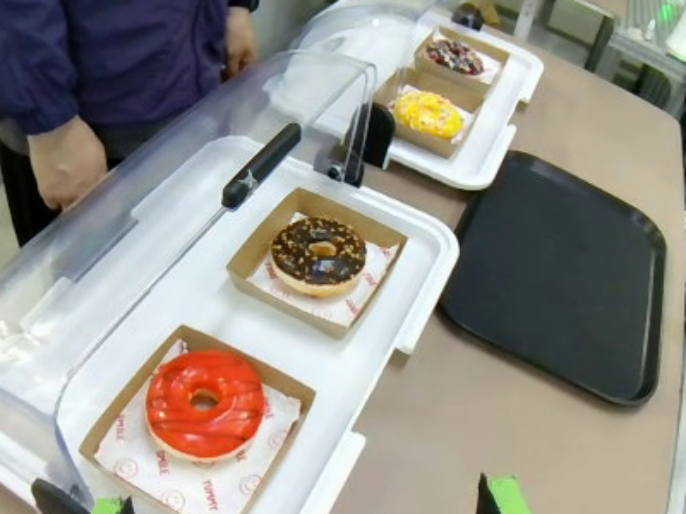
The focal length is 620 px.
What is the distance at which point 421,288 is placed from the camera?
591 mm

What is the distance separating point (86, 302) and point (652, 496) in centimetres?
53.8

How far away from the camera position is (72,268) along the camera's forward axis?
0.46m

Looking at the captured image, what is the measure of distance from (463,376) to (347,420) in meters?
0.13

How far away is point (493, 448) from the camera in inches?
20.09

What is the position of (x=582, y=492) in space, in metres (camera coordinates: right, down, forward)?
(0.216, 0.201, 0.494)

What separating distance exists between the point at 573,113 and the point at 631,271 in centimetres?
36.1

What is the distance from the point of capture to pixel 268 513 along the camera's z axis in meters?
0.42

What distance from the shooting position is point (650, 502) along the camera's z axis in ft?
1.63

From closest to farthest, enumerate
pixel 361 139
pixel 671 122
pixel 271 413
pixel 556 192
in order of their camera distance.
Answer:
pixel 271 413, pixel 361 139, pixel 556 192, pixel 671 122

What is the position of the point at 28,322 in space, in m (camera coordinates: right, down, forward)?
(-0.230, 0.044, 0.411)

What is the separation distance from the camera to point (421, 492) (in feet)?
1.54

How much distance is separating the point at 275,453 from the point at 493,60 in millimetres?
764

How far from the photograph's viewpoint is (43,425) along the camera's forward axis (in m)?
0.32

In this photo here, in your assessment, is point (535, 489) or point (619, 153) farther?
point (619, 153)

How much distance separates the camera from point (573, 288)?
66.3 centimetres

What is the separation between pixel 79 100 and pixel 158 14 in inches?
5.14

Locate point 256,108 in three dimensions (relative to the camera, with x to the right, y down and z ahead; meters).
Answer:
(-0.090, -0.160, 0.645)

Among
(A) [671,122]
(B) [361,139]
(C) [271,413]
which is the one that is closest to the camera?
(C) [271,413]

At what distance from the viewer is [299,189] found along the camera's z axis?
2.078 ft

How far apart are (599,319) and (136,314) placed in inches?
18.86

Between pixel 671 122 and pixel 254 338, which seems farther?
pixel 671 122
